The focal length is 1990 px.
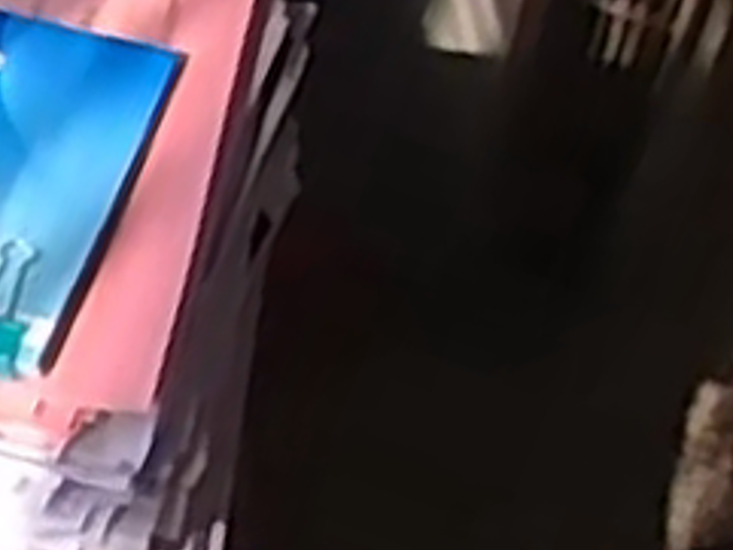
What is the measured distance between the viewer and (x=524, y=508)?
208.1 cm

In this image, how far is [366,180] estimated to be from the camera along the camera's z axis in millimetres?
1967

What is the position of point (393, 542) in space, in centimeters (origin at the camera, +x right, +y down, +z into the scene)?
(2.6, 26.9, 204.9)

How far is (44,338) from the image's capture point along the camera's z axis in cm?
64.3

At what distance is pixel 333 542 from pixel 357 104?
447 mm

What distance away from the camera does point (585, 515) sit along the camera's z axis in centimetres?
208.8

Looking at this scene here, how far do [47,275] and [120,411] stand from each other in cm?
5.5

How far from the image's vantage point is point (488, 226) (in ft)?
6.574

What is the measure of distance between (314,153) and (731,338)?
18.40 inches

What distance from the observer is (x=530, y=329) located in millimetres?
2057

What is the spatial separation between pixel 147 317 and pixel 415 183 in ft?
4.309

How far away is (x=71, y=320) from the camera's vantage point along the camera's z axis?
658mm

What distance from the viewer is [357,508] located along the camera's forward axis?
2031mm

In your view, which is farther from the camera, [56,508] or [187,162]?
[187,162]

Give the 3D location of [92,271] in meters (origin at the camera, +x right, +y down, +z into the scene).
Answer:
(-0.093, -0.001, 0.673)

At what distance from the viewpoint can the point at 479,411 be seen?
6.771 feet

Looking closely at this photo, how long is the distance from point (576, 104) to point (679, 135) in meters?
0.118

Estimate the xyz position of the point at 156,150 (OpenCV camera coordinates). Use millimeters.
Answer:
(-76, -45, 719)

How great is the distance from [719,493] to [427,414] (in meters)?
0.354
